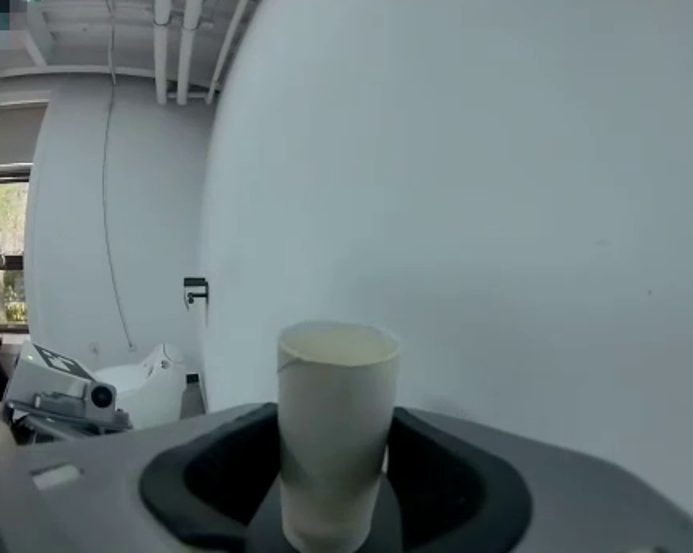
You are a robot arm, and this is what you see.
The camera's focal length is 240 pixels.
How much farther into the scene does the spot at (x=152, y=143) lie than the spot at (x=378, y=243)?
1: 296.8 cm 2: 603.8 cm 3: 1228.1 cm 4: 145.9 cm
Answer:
4
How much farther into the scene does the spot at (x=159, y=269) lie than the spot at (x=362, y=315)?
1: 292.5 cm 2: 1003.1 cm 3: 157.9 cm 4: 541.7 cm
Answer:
3
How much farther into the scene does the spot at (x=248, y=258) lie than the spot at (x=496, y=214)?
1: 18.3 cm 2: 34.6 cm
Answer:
2
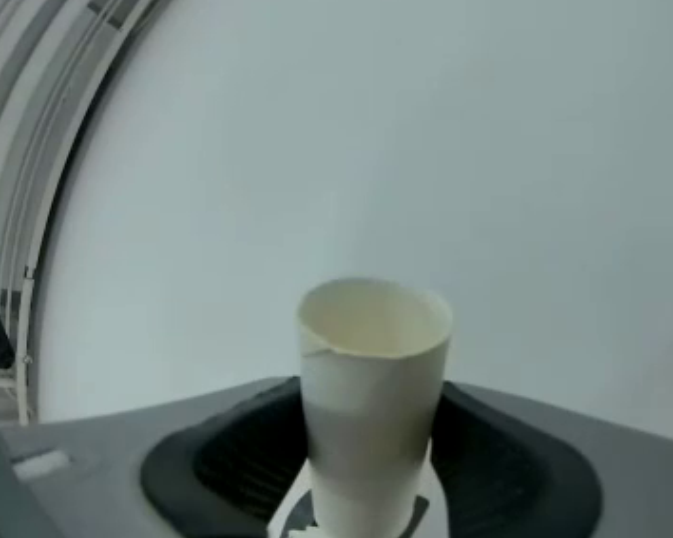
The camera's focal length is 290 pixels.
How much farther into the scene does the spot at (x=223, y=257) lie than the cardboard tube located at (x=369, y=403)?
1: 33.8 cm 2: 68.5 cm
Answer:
1
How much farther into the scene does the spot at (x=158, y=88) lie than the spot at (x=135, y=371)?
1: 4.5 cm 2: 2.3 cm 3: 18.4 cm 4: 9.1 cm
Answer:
3
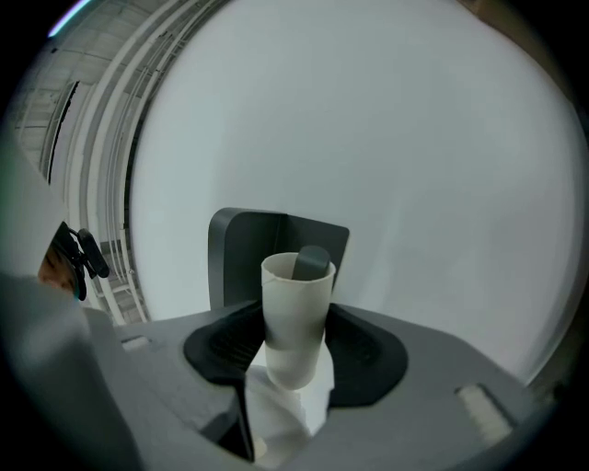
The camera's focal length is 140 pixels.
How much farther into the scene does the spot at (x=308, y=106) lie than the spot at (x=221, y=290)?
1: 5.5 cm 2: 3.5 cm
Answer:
1
